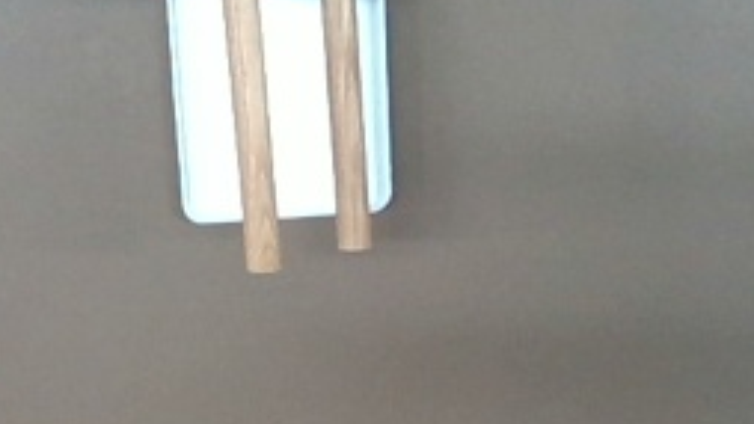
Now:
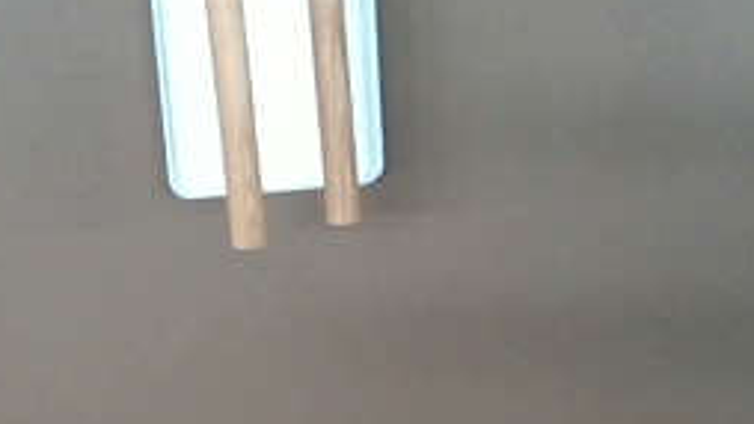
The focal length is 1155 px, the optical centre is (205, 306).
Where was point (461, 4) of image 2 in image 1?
[469, 39]
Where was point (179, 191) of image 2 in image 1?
[192, 216]
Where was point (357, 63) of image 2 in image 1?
[368, 95]
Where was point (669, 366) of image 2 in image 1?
[667, 393]
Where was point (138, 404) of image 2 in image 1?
out of view
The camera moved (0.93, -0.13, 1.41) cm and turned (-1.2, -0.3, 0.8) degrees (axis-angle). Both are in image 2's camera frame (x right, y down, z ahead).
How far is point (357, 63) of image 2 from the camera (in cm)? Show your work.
In image 1: (368, 95)
Lens distortion: small
Without the rotation = (368, 95) rotated by (1.2, 0.3, -0.8) degrees = (372, 67)
Parallax in x = 372 - 357 = 15 px
Pixels from centre = 372 - 205 = 167 px
Depth = (focal length * move right - pixels from centre * move ahead) / parallax = (1155 * 0.93 - 167 * 1.41) / 15 = (1074.15 - 235.47) / 15 = 838.68 / 15 = 55.9 cm
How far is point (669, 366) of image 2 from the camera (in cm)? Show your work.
In image 1: (667, 393)
Lens distortion: small
Without the rotation = (667, 393) rotated by (1.2, 0.3, -0.8) degrees = (674, 362)
Parallax in x = 674 - 669 = 5 px, too small to triangulate
Estimated depth ≈ 59.7 cm
